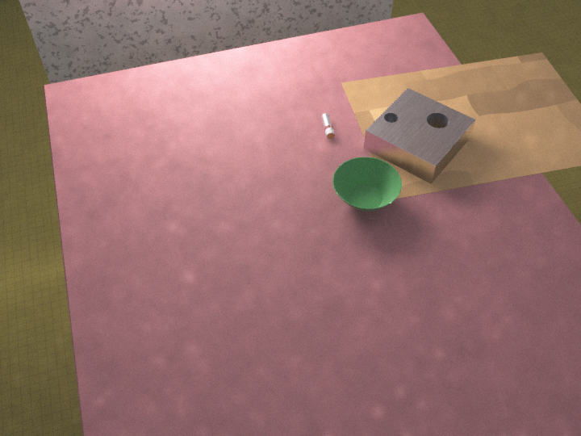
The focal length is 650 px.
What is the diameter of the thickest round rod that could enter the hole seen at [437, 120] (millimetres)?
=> 37 millimeters
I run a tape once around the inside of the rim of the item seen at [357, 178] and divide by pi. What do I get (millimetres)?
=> 104 millimeters
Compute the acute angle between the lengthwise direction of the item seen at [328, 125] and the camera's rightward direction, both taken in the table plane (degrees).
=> 81°
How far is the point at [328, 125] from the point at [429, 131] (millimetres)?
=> 173 millimeters
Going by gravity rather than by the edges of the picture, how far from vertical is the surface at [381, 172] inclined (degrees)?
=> 34°
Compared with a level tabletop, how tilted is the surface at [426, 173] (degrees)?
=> 90°
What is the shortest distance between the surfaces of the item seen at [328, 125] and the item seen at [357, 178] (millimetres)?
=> 96 millimeters
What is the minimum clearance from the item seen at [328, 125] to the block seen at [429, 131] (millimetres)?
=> 54 millimeters
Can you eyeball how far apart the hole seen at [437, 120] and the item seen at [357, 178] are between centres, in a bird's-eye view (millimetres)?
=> 187 millimeters
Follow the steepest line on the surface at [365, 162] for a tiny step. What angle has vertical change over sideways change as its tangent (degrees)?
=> 60°
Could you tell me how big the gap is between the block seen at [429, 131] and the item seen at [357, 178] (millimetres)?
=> 39 millimeters
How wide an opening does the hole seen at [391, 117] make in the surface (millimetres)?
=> 24 millimeters
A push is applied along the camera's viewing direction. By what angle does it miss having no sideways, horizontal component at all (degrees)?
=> 38°
